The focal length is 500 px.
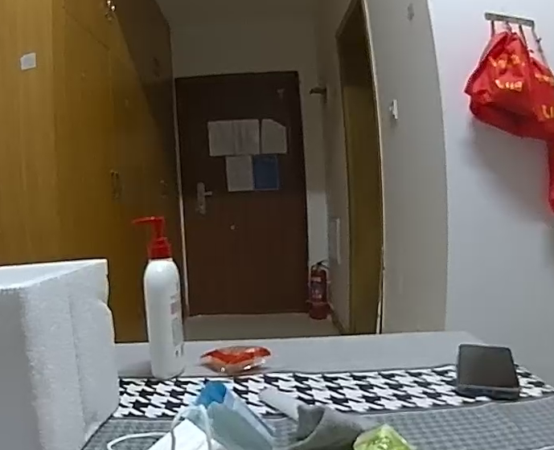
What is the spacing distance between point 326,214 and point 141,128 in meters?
1.837

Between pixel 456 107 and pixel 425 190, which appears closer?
pixel 456 107

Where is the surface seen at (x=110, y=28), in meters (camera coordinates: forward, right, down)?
(2.280, -0.793, -1.034)

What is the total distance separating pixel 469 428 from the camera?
42.0 centimetres

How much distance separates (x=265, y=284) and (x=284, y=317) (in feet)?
1.097

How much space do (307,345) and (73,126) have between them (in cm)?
143.9

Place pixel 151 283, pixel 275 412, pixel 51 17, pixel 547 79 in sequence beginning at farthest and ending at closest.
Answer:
pixel 51 17 > pixel 547 79 > pixel 151 283 > pixel 275 412

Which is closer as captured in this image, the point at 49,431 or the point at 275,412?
the point at 49,431

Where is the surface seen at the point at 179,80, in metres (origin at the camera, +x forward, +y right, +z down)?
(4.109, -0.796, -1.271)

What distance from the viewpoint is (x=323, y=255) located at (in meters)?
4.202

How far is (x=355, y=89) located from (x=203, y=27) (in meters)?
1.803

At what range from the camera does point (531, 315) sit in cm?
152.9

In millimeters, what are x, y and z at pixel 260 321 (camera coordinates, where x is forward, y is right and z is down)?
(3936, -126, 780)

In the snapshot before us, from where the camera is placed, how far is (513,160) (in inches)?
59.34

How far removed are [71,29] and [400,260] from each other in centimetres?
163.6

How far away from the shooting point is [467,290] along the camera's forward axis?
1520 millimetres

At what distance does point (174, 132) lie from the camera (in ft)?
13.414

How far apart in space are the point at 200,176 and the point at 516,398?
3821 mm

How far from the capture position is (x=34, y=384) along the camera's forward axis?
1.051 feet

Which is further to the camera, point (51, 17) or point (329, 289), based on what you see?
point (329, 289)

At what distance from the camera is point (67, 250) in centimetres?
165.3

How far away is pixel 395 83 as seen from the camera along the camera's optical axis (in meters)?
1.980

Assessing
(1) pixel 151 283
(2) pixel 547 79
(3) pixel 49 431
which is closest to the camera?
(3) pixel 49 431
